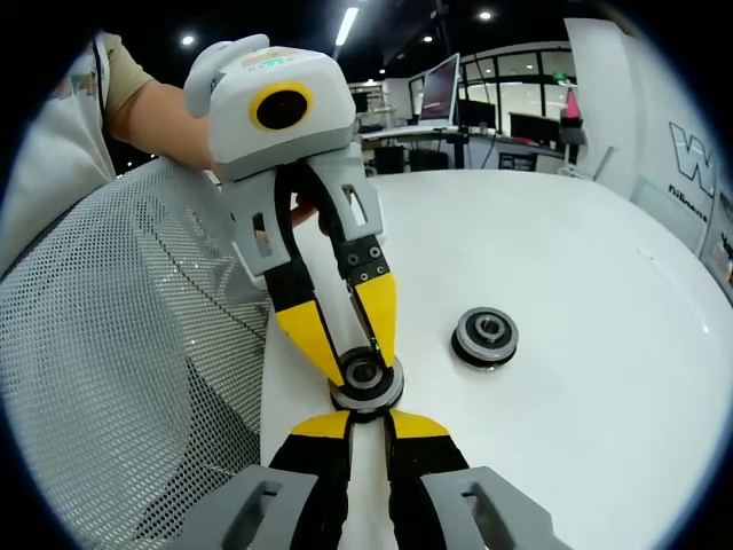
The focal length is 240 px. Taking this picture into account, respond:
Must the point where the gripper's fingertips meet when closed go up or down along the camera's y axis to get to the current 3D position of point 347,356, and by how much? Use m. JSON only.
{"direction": "up", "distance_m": 0.024}

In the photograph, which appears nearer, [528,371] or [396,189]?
[528,371]

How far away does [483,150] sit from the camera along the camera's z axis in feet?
4.788

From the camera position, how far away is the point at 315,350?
11.5cm

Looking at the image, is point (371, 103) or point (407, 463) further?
point (371, 103)

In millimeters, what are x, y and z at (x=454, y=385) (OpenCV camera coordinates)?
(51, 57, 132)

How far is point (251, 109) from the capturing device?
0.068 meters

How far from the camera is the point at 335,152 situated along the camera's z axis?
11.4 centimetres

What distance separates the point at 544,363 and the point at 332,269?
0.203m

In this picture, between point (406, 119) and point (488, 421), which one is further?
point (406, 119)

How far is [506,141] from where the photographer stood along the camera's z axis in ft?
4.648

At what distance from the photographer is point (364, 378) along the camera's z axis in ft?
0.405

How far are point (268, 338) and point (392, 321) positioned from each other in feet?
0.355

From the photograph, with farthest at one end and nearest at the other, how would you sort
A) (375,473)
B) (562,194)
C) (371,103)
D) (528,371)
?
(371,103)
(562,194)
(528,371)
(375,473)

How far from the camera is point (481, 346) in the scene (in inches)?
5.14

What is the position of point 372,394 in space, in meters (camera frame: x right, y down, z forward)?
(0.002, 0.053, 0.117)

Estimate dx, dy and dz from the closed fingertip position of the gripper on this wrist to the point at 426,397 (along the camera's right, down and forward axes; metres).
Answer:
(0.029, 0.000, 0.004)

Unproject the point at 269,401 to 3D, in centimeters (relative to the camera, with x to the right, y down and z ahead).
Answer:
(-6.4, 7.1, 13.5)

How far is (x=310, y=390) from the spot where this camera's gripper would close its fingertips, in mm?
43

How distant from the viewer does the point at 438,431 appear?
78 mm

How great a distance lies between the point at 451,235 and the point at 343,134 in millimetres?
203

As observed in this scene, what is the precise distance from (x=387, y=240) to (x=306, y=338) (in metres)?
0.185

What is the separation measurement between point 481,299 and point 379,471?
0.148 m

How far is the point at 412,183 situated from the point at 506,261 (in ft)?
0.960

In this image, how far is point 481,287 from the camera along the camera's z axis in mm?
196

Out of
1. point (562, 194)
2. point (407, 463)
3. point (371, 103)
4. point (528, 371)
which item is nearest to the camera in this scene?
point (407, 463)

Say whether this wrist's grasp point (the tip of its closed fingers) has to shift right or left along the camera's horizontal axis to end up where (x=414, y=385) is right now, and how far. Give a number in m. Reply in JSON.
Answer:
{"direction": "right", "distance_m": 0.023}
